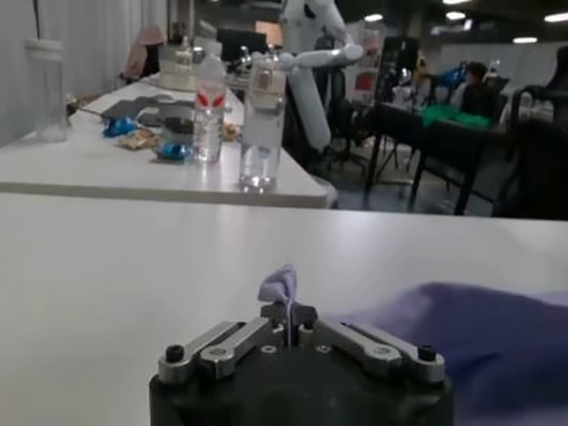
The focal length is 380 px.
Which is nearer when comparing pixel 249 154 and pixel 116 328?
pixel 116 328

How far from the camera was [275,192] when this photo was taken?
0.64 meters

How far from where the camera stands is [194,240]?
18.26 inches

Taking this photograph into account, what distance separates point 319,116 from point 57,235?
1.91 metres

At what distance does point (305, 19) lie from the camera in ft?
6.40

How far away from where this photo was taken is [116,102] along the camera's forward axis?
1.38 meters

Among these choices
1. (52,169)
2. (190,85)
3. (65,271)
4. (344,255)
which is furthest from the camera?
(190,85)

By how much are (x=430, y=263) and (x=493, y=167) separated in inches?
76.43

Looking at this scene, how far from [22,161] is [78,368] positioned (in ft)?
1.78

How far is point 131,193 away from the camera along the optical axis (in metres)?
0.60

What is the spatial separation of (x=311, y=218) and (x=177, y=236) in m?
0.20

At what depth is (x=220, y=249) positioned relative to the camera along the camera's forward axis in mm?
450

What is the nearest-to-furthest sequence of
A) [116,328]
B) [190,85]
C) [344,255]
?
[116,328] → [344,255] → [190,85]

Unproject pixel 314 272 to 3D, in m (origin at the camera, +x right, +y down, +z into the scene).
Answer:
(0.033, 0.067, 0.430)

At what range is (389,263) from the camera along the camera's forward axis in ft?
1.55

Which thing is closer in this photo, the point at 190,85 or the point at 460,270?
the point at 460,270

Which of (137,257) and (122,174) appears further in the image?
(122,174)

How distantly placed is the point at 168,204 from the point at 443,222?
431 millimetres

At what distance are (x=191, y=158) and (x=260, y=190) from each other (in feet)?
0.74

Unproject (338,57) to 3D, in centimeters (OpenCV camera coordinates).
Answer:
(27.1, -78.2, 192.6)

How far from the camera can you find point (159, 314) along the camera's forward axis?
1.088 ft

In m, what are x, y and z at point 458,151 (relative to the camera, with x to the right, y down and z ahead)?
(0.987, -0.349, 2.185)

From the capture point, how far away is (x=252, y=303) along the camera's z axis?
365 mm
